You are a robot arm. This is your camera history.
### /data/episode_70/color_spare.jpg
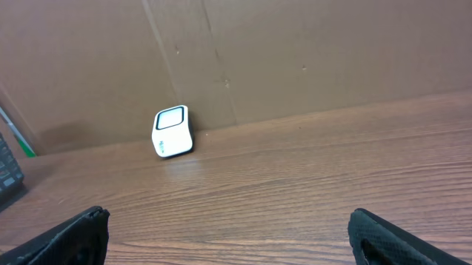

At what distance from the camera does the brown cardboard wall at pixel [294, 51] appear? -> About 54.8 centimeters.
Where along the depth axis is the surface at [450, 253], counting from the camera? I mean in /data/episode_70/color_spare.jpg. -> Around 23.6 centimeters.
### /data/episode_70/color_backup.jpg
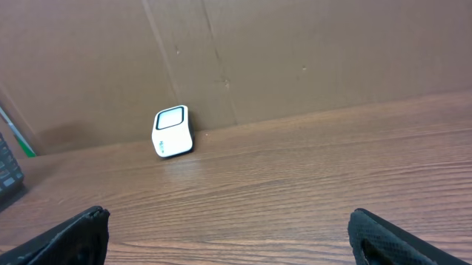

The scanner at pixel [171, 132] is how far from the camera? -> That's 55.4 centimeters.
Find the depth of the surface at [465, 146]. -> The depth is 35.9 centimeters.
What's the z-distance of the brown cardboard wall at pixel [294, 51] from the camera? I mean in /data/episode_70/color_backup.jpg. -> The depth is 54.8 centimeters.
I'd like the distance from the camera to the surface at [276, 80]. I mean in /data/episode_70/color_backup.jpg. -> 58.8 centimeters, roughly.
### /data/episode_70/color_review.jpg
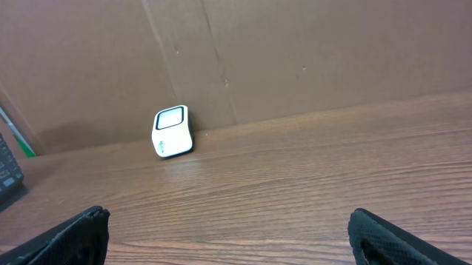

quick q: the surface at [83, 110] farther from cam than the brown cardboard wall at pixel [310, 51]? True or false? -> True.
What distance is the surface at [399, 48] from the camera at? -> Roughly 50.6 centimeters.
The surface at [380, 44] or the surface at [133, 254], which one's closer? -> The surface at [133, 254] is in front.
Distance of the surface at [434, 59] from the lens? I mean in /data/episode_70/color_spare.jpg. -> It's 50.3 centimeters away.
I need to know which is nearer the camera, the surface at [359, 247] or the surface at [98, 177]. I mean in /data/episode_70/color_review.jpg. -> The surface at [359, 247] is nearer.
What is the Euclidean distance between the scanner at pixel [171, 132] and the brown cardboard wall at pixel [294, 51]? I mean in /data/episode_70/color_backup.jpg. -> Roughly 34.0 centimeters in a straight line.
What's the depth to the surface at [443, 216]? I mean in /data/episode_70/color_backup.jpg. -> The depth is 27.1 centimeters.
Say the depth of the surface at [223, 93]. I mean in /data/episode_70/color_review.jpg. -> The depth is 62.8 centimeters.
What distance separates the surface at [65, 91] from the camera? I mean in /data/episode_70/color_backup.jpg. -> Roughly 73.9 centimeters from the viewpoint.
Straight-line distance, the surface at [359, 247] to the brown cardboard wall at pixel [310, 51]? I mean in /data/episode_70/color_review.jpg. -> I'd say 52.2 centimeters.
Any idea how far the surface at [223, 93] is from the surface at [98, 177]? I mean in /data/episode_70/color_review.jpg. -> Around 37.5 centimeters, point to point.
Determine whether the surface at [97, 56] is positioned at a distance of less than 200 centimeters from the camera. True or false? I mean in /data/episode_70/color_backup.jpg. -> True.
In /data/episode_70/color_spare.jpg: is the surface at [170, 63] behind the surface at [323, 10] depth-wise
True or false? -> True.
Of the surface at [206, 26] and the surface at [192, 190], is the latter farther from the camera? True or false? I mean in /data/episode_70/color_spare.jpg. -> False.
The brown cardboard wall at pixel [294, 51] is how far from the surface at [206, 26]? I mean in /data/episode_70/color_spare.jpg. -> My estimate is 21.1 centimeters.
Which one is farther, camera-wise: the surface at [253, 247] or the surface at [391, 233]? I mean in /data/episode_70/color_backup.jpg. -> The surface at [253, 247], by depth.
